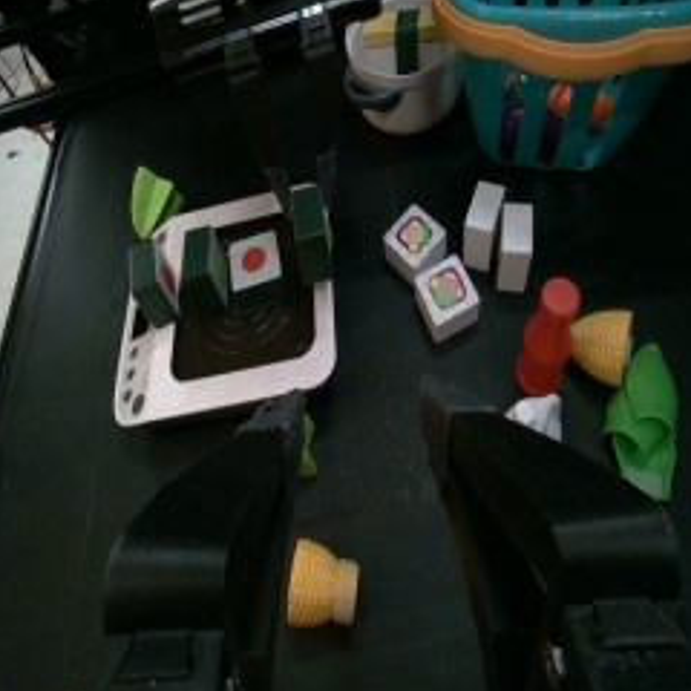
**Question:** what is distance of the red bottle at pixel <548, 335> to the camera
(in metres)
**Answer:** About 0.280 m from the camera.

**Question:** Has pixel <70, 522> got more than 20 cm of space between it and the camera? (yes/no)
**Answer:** Yes.

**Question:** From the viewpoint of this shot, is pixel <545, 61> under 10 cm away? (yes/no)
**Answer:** No.

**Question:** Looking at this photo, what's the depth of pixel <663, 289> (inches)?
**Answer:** Depth: 13.3 in.

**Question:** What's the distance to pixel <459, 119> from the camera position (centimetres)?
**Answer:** Pixel <459, 119> sits about 45.8 cm away.

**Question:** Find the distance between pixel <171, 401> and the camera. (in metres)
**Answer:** Somewhere near 0.341 m.

